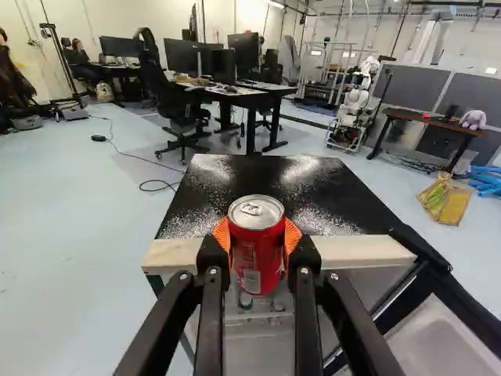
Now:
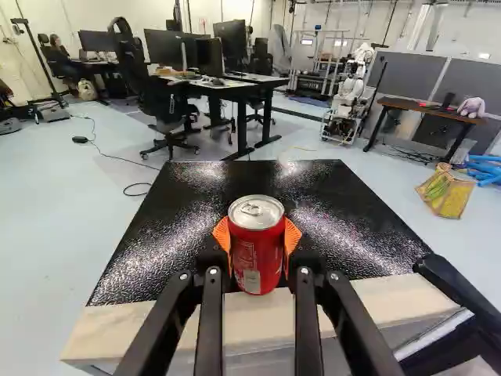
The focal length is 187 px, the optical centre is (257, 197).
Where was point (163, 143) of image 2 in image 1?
[176, 144]
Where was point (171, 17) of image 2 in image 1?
[187, 27]
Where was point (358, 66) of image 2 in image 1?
[364, 77]
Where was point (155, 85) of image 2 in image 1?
[173, 91]
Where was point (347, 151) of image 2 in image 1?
[352, 158]
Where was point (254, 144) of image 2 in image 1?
[261, 148]
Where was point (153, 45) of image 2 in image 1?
[172, 54]
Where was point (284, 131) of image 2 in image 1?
[291, 137]
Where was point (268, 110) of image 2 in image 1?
[276, 117]
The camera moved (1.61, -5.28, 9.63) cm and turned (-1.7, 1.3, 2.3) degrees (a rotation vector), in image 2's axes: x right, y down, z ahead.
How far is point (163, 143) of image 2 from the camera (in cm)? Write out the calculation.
Match in image 1: (176, 144)
Lens distortion: small
Corrected for the turn = (176, 144) rotated by (1.7, -1.3, -2.3) degrees = (168, 141)
Shift in x = 168 − 163 = 5 px, too small to triangulate
Estimated depth ≈ 221.7 cm
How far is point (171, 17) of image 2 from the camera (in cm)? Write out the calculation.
Match in image 1: (187, 27)
Lens distortion: too large to triangulate
Estimated depth ≈ 461.2 cm
